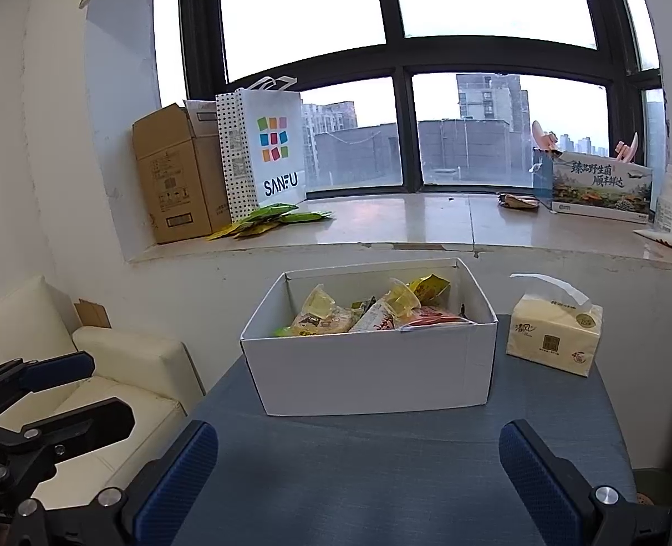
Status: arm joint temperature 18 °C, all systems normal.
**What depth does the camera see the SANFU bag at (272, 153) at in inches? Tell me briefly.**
39.3 inches, roughly.

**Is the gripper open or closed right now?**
The gripper is open, with its two fingers spread well apart.

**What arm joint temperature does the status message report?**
The status message reports an arm joint temperature of 18 °C.

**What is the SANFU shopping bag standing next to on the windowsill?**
It is standing next to a brown cardboard box.

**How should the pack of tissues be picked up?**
Grip it gently by the sides so the soft pack isn't crushed.

